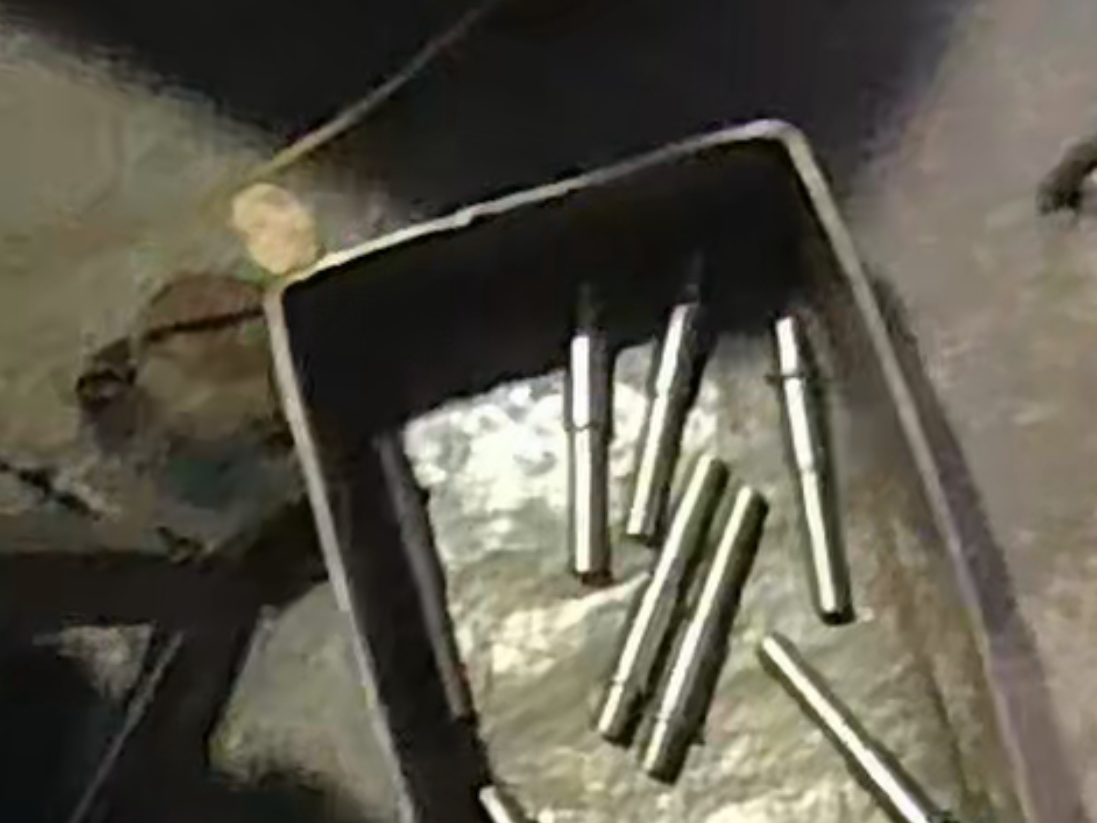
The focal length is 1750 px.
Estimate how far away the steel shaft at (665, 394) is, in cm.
109.4
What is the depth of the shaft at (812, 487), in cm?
108.6
